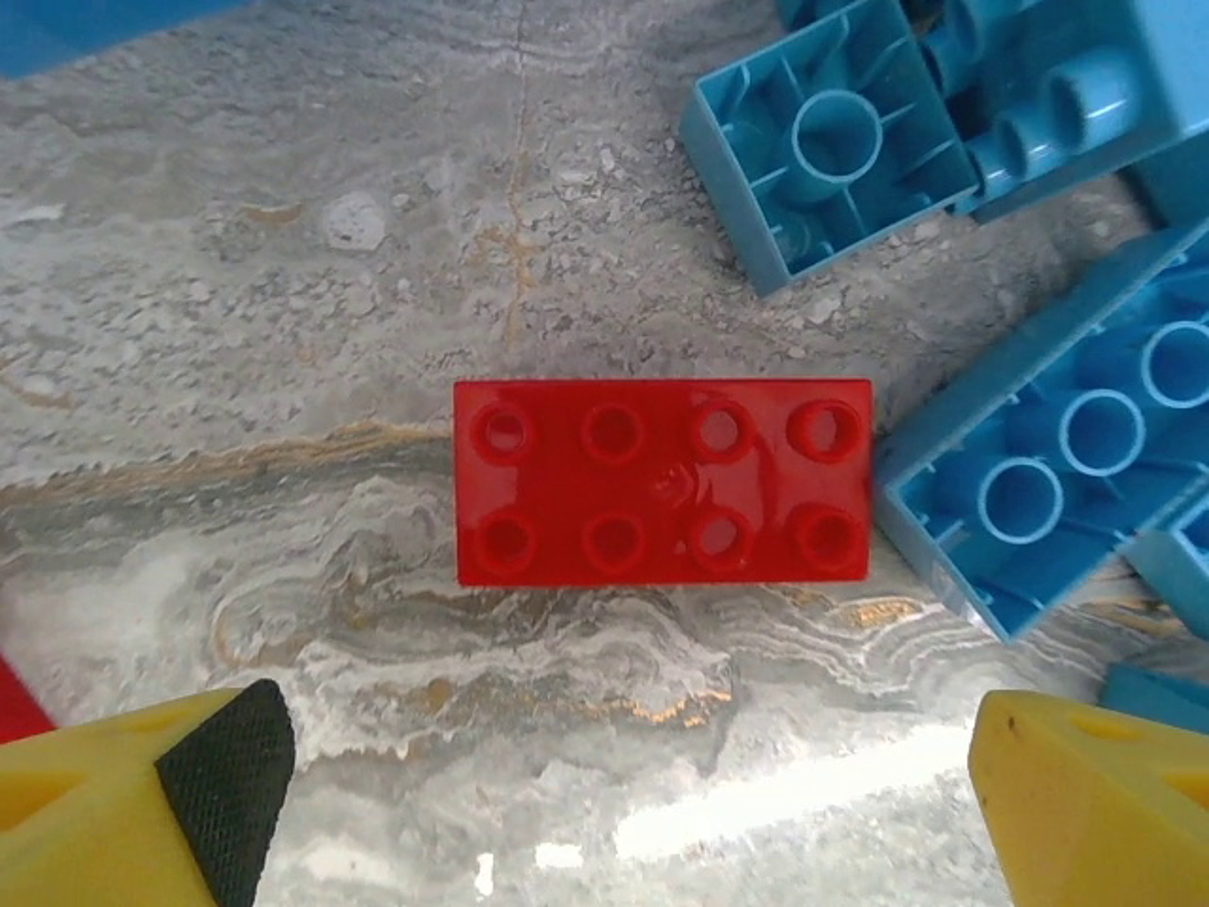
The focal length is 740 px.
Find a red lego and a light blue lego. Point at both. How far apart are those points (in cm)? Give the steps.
Red lego: pixel (594, 482), depth ≈ 11.1 cm
Light blue lego: pixel (820, 142), depth ≈ 11.5 cm
Gap across the image ≈ 6.3 cm
Depth gap = 11.5 - 11.1 = 0.4 cm
Distance = √(gap across the image² + depth gap²) = √(6.3² + 0.4²) = 6.3 cm
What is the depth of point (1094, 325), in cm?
10.8
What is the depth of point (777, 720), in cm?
13.5
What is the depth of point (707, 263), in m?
0.129
